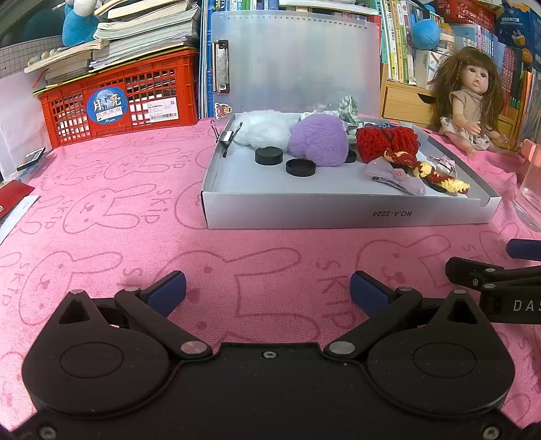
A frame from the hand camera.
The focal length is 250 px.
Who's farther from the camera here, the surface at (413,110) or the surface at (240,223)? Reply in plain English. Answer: the surface at (413,110)
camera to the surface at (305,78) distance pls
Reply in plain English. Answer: It's about 425 mm away.
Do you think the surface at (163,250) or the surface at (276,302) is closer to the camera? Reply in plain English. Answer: The surface at (276,302) is the nearer one.
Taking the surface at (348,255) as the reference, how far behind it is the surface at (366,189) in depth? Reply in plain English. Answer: It's 70 mm deeper.
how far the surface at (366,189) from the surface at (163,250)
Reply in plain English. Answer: I get 203 mm.
